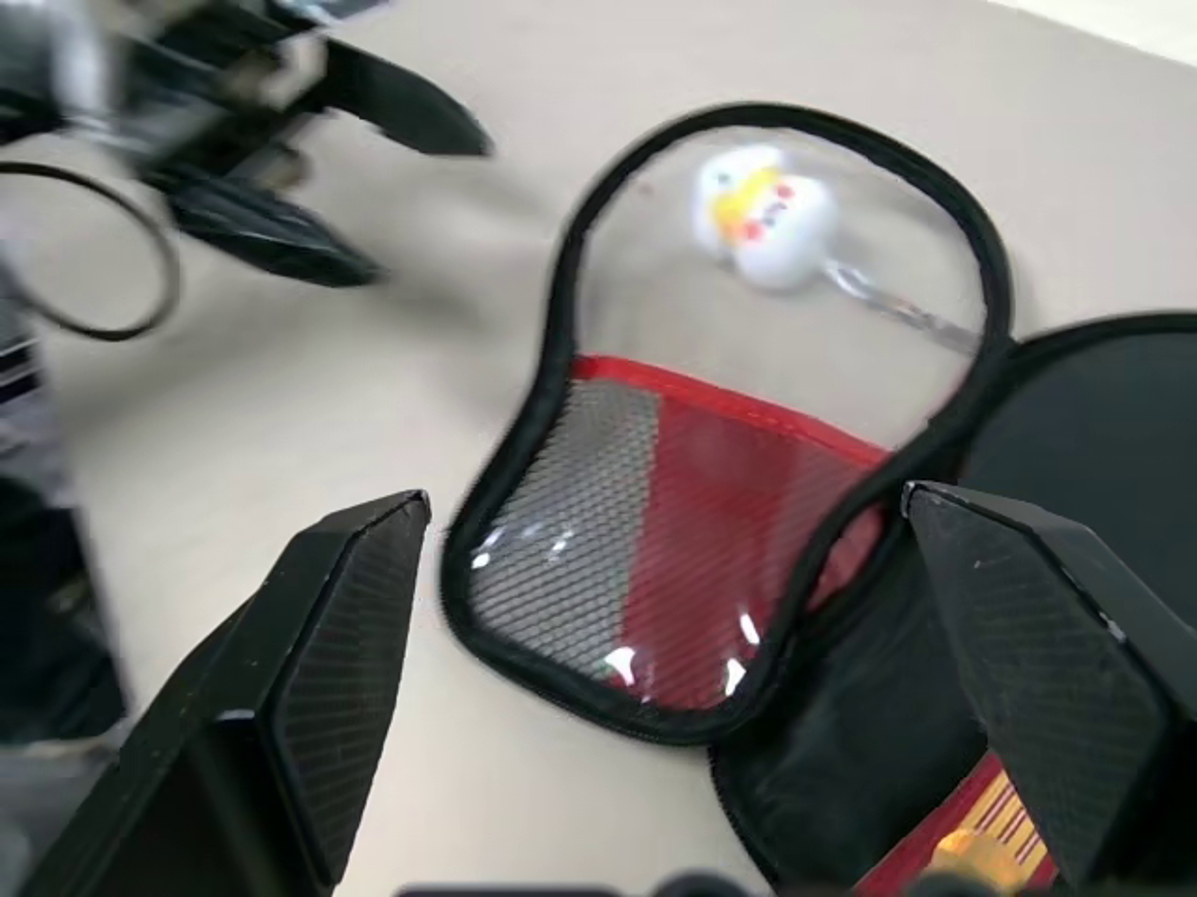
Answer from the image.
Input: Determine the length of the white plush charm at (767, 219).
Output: 6.9cm
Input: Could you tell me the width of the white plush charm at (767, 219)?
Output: 4.5cm
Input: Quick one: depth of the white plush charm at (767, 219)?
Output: 30.9cm
